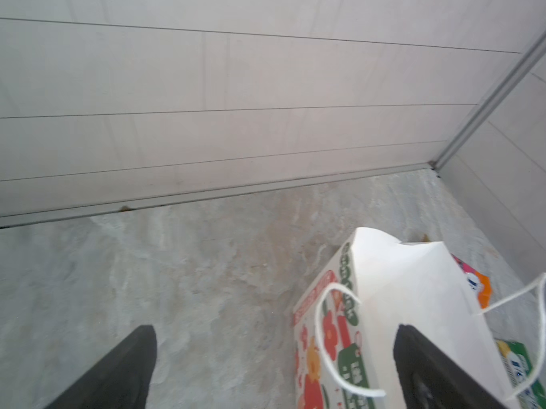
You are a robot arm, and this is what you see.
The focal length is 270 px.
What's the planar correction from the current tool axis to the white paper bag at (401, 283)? Right 16.2 centimetres and down 16.8 centimetres.
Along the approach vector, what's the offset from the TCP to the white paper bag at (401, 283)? 18.7 centimetres.
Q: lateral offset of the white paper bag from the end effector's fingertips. Right 16.2 centimetres.
